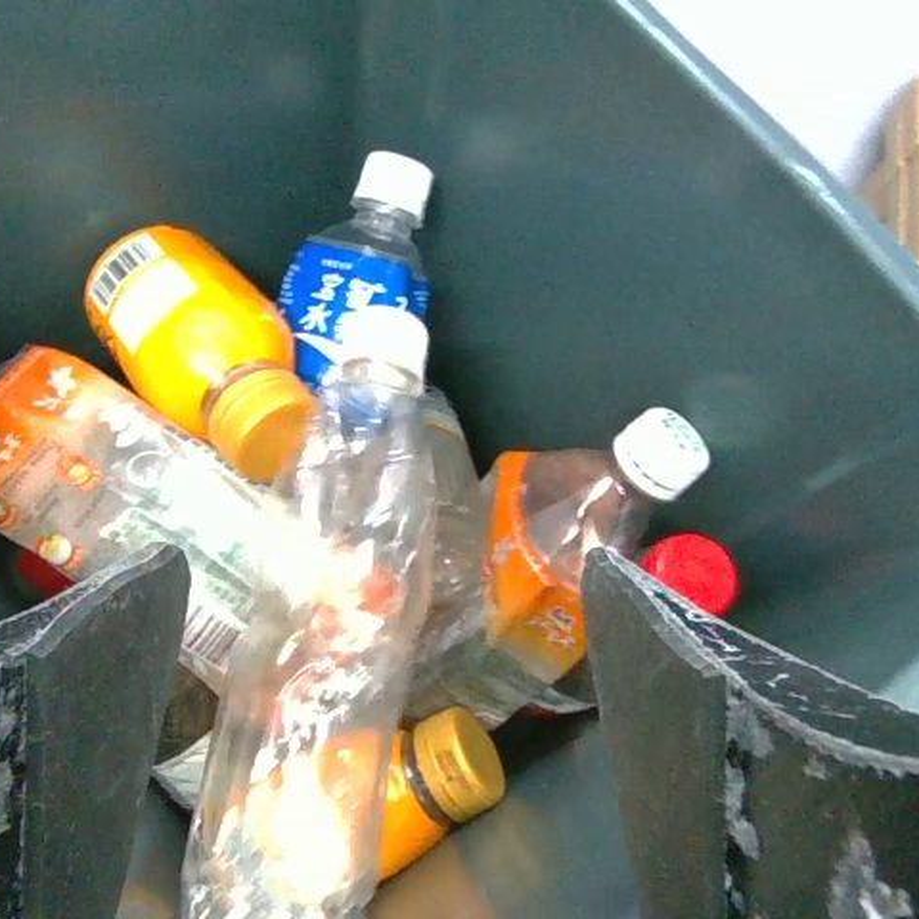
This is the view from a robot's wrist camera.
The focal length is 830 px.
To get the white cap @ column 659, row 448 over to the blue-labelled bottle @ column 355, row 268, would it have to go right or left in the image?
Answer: Left.
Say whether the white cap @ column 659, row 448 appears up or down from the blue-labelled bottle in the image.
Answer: Down.
